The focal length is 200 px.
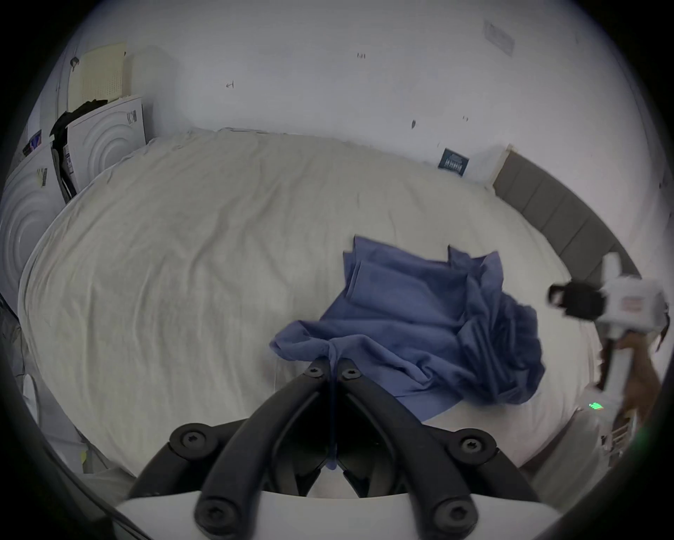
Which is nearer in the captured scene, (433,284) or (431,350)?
(431,350)

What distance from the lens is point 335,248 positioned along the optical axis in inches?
11.20

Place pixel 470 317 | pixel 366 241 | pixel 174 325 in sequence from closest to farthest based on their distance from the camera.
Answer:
pixel 174 325 → pixel 470 317 → pixel 366 241

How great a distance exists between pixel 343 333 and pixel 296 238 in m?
0.151

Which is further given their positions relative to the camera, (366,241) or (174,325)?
(366,241)

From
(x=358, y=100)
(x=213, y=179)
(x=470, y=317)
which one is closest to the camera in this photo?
(x=470, y=317)

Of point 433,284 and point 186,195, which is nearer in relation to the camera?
point 433,284

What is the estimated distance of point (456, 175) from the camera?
2.975 ft

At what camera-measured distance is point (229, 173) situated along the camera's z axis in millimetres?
381

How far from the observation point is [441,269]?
27.7 cm

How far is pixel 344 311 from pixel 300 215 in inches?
7.06

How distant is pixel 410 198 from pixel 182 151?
0.774 meters

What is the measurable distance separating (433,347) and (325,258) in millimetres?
175

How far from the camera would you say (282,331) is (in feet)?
0.599

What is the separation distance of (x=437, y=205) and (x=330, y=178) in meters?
0.289

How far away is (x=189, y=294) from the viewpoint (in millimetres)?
189

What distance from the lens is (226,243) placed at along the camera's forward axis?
0.811ft

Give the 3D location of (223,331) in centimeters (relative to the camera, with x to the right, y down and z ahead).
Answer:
(-11.4, 6.1, 17.5)

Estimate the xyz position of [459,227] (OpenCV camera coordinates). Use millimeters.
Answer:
(297, -106, 420)

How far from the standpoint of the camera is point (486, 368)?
166 millimetres

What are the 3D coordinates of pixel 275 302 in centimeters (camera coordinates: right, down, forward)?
(-6.8, 3.4, 21.0)

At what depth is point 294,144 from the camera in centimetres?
62.2

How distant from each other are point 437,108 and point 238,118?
1.044 metres
